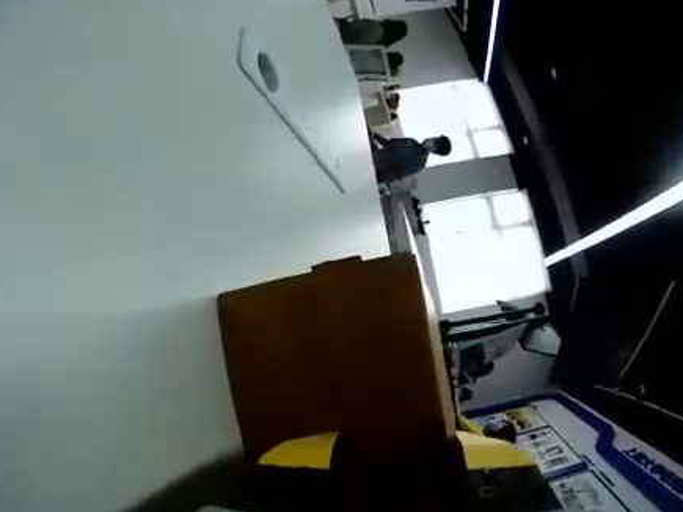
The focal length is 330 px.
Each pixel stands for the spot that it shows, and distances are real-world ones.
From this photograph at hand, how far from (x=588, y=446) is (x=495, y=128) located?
4.850 m

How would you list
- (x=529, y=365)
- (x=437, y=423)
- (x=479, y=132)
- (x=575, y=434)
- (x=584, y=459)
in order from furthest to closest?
(x=479, y=132) > (x=529, y=365) > (x=575, y=434) > (x=584, y=459) > (x=437, y=423)

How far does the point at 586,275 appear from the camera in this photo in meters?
3.425

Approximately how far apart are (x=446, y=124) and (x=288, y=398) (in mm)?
5603

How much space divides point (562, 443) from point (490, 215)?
344.5 centimetres

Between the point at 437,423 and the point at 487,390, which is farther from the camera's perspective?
the point at 487,390

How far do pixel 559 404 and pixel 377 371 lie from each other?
4.939 meters

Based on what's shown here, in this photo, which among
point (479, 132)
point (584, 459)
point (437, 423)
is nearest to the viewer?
point (437, 423)

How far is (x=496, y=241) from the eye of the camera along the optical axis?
4657 mm

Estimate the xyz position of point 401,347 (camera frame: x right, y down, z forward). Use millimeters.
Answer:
(20, 31, 107)

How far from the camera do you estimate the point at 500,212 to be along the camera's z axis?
4692mm

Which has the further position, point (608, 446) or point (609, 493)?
point (608, 446)

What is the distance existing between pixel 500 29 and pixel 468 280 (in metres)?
4.023

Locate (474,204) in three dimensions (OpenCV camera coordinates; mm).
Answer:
(2039, -829, 4798)

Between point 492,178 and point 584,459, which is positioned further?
point 492,178

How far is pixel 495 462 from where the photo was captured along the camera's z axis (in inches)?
2.99

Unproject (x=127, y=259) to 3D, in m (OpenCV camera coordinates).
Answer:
(-0.072, -0.001, 0.095)

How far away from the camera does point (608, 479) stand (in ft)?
5.452

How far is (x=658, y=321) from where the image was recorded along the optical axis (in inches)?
84.35

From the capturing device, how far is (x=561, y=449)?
2.415 metres

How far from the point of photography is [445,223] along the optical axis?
4.867m

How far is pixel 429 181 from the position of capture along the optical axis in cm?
496.2

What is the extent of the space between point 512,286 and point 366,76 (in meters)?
3.652
